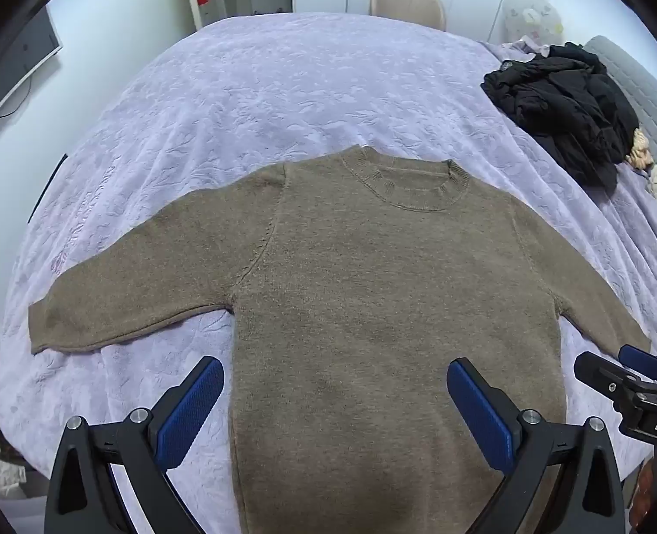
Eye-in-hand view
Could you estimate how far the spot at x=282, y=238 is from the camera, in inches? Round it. 11 inches
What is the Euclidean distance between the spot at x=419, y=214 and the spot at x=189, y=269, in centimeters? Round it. 28 centimeters
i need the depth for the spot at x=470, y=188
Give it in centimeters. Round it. 33 centimeters
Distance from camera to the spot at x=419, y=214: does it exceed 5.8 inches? Yes
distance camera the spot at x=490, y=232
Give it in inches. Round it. 12 inches
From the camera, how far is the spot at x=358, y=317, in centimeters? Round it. 26 centimeters
